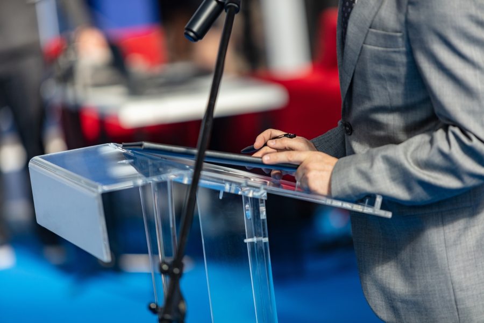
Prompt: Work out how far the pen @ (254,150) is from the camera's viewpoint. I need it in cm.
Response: About 202 centimeters.

